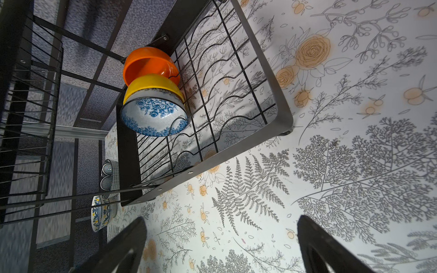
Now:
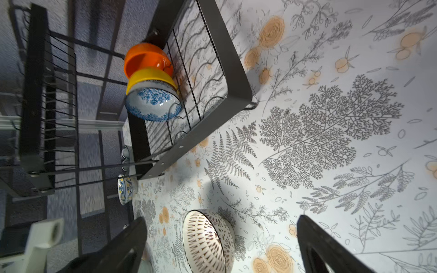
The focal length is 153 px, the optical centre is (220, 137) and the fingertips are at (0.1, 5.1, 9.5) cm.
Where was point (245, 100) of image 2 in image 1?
[287, 126]
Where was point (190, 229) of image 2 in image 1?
out of view
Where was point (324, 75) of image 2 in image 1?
[388, 105]
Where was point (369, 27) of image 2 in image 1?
out of view
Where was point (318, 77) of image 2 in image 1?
[379, 106]
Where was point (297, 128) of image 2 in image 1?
[349, 164]
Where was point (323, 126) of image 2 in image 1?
[388, 166]
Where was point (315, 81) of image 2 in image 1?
[375, 110]
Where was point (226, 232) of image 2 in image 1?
out of view
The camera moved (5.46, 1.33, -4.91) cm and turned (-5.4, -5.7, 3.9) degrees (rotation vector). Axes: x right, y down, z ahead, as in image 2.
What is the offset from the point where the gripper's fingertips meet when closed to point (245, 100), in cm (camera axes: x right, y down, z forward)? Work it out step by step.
Same point in image 1: (287, 126)
Lens distortion: small
With the camera's turn undone = (287, 126) rotated by (5.4, 5.7, -3.9) degrees = (306, 105)
Disparity in x = 306 − 245 = 61 px
Pixels from centre = 306 − 220 = 86 px
Depth = (focal length × move right − pixels from centre × move ahead) ÷ disparity = (153 × 5.46 − 86 × (-4.91)) ÷ 61 = (835.38 − (-422.26)) ÷ 61 = 1257.64 ÷ 61 = 20.6 cm
Right of the camera ≈ 3.4 cm
Down from the camera ≈ -4.6 cm
Offset = (right, down, depth) − fingertips = (3.4, -4.6, 20.6) − (0.1, 5.1, 9.5) = (3.3, -9.7, 11.1) cm
Would the fingertips close on that exact spot? no
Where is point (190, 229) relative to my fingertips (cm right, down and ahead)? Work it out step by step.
Same point in image 1: out of view, so can't triangulate
Depth ≈ 29.3 cm
Right of the camera ≈ -5.7 cm
Down from the camera ≈ 16.5 cm
Offset = (right, down, depth) − fingertips = (-5.7, 16.5, 29.3) − (0.1, 5.1, 9.5) = (-5.8, 11.4, 19.8) cm
Would the fingertips close on that exact spot? no
